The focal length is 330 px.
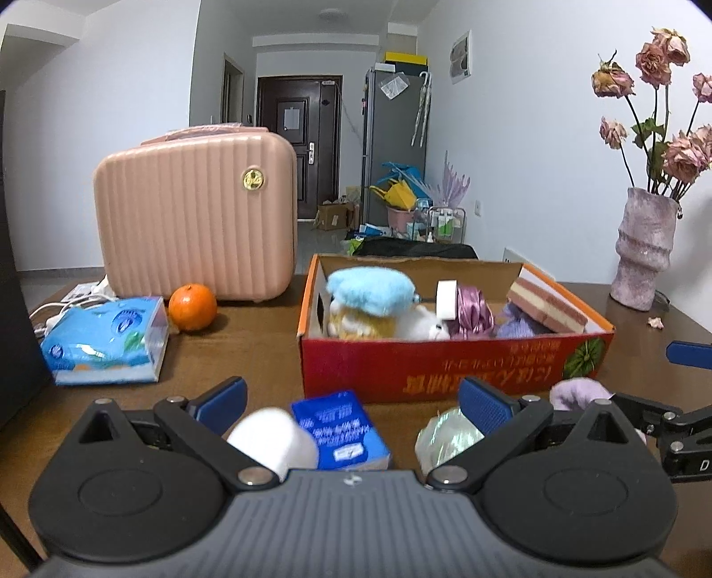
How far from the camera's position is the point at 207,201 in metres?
0.386

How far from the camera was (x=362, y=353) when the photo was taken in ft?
0.853

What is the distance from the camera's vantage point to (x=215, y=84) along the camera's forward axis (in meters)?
2.477

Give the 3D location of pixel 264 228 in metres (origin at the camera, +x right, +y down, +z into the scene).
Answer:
(-0.115, -0.089, 0.410)

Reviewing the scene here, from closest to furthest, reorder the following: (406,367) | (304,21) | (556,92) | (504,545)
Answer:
(504,545) < (406,367) < (556,92) < (304,21)

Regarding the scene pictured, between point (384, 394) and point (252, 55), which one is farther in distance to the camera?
point (252, 55)

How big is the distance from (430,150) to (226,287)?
2693mm

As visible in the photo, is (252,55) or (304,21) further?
(252,55)

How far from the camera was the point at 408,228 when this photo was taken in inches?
97.32

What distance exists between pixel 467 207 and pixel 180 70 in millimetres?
2408

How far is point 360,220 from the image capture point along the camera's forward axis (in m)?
3.306

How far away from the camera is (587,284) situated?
0.624m

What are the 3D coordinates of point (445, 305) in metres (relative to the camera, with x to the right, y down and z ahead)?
(0.096, 0.009, 0.344)

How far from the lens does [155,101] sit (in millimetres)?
1968

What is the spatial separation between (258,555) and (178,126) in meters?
2.831

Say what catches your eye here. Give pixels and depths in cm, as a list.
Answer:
- red box [445, 364]: 27.0 cm
- white sponge [273, 439]: 18.6 cm

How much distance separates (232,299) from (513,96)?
157.3cm

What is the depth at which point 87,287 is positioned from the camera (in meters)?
0.487
